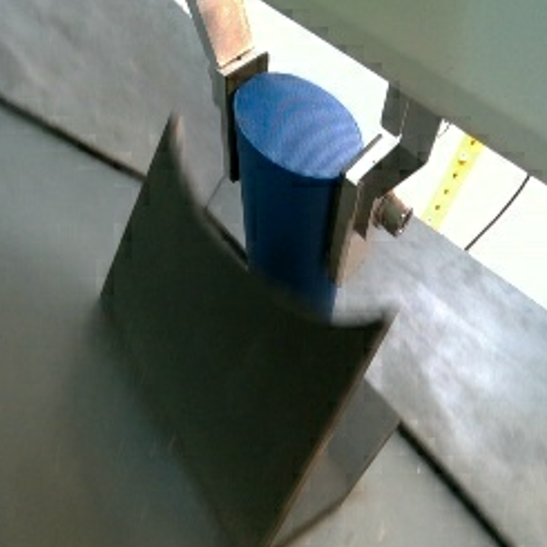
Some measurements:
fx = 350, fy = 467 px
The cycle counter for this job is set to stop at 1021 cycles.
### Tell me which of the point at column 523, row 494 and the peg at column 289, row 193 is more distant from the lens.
The point at column 523, row 494.

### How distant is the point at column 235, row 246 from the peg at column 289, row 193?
315 millimetres.

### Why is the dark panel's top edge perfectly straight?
It isn't straight; the panel's top edge dips in a concave curve.

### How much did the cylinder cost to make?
The photo can't show that.

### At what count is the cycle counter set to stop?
It is set to stop at 1021 cycles.

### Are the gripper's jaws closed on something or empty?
Closed on something

